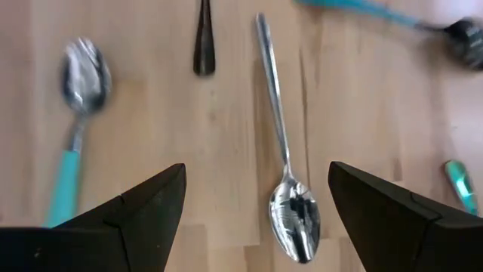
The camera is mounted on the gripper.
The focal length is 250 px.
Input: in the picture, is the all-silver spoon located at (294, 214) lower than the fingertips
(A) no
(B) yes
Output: (B) yes
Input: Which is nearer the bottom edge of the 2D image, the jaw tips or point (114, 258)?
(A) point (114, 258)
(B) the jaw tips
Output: (A) point (114, 258)
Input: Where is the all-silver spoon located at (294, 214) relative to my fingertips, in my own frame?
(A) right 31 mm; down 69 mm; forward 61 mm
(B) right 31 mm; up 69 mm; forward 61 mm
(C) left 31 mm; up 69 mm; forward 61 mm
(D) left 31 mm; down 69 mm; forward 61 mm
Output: (A) right 31 mm; down 69 mm; forward 61 mm
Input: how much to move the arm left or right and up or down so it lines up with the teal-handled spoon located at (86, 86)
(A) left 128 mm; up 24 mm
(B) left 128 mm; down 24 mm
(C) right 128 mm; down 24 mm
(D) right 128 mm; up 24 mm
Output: (A) left 128 mm; up 24 mm
